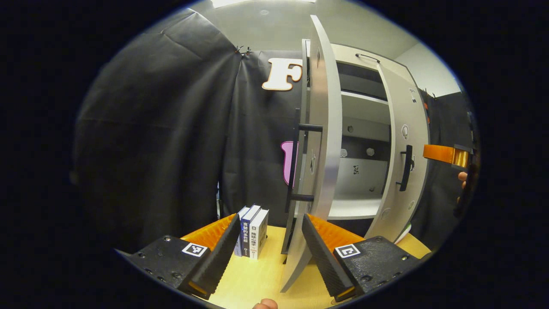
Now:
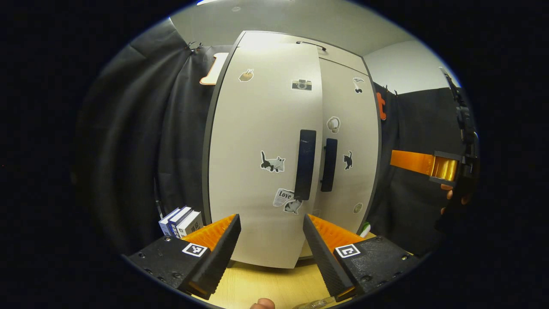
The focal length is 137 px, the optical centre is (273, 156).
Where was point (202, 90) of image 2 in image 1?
[265, 95]
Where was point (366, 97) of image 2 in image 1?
[418, 105]
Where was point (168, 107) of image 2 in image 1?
[231, 110]
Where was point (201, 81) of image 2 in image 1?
[264, 86]
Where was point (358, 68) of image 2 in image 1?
[407, 77]
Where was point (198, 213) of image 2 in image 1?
[267, 212]
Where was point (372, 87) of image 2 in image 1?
[419, 94]
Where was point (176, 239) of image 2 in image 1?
on the gripper
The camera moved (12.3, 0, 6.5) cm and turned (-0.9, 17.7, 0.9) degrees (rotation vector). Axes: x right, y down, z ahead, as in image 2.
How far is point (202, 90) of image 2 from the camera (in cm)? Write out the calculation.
Same point in image 1: (265, 95)
Lens distortion: too large to triangulate
Depth by eye ≈ 60.5 cm
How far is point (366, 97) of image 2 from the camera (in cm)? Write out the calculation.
Same point in image 1: (418, 105)
Lens distortion: too large to triangulate
Depth by eye ≈ 33.7 cm
